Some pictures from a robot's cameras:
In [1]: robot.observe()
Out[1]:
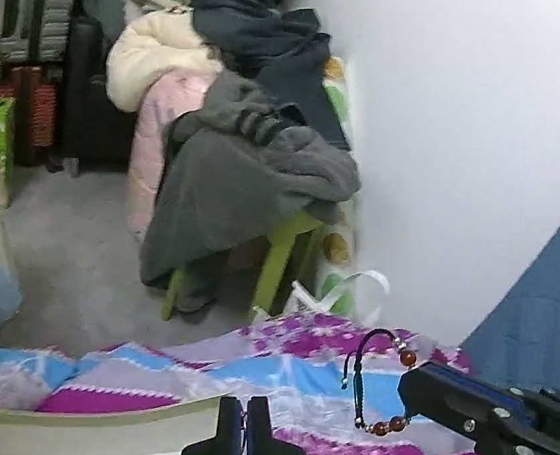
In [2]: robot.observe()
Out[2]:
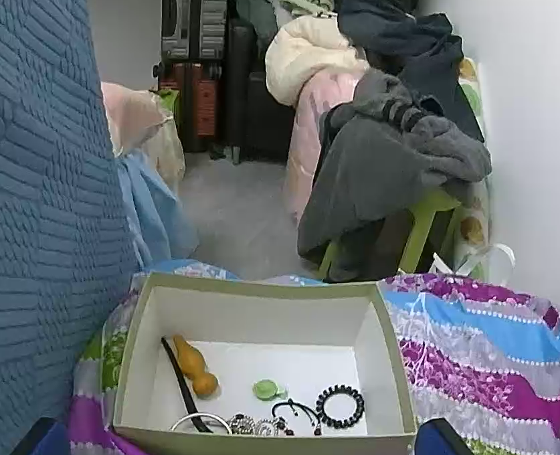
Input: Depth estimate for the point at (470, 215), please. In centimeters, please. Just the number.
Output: 100.3
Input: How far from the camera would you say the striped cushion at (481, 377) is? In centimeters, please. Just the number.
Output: 47.4
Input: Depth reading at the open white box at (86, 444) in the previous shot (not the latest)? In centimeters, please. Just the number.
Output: 28.1
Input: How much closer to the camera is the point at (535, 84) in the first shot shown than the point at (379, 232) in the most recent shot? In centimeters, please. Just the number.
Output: 52.6
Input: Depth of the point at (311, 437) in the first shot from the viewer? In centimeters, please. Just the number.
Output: 40.3
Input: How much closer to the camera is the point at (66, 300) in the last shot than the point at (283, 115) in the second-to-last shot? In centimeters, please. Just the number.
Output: 54.0
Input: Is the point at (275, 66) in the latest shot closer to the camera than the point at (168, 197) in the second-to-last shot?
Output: No
